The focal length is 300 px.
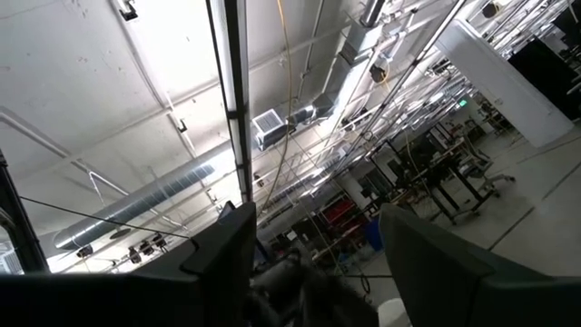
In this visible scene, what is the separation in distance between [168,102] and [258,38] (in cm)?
110.1

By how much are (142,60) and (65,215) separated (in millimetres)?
2224

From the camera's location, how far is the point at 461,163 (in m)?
5.140

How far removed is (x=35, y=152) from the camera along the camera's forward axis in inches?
98.07

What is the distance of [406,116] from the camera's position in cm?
566.3

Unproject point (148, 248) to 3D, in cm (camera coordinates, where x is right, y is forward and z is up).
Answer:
(-236.1, 484.5, -138.5)

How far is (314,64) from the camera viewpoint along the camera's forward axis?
3883 mm

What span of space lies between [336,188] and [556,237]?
335.9 centimetres

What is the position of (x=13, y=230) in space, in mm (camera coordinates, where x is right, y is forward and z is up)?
(-659, 691, -155)

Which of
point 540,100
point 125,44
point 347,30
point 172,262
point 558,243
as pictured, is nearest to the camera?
point 172,262

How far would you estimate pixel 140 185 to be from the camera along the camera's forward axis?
3.861 m

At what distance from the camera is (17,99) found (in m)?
2.064

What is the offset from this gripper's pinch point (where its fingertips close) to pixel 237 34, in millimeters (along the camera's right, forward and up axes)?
(-333, 1660, 808)

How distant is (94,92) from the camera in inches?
93.73

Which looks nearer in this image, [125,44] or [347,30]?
[125,44]

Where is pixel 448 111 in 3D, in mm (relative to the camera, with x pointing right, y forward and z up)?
(3073, 5711, 1047)

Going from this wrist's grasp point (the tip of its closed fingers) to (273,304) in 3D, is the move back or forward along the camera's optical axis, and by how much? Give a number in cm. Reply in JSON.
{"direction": "forward", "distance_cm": 22.6}

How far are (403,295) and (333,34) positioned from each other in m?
3.887

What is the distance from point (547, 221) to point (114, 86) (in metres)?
4.296

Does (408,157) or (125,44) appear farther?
(408,157)

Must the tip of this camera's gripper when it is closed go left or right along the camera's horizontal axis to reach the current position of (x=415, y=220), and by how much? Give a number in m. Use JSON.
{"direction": "right", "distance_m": 0.027}

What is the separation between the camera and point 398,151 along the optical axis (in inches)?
216.49

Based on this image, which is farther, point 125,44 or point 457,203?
point 457,203

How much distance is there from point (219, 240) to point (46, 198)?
3872mm

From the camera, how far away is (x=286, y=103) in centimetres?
424.2

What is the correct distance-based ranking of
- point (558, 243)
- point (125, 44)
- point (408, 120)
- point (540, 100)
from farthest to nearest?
point (408, 120) > point (540, 100) > point (558, 243) > point (125, 44)

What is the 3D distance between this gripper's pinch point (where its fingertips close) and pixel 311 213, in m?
5.388
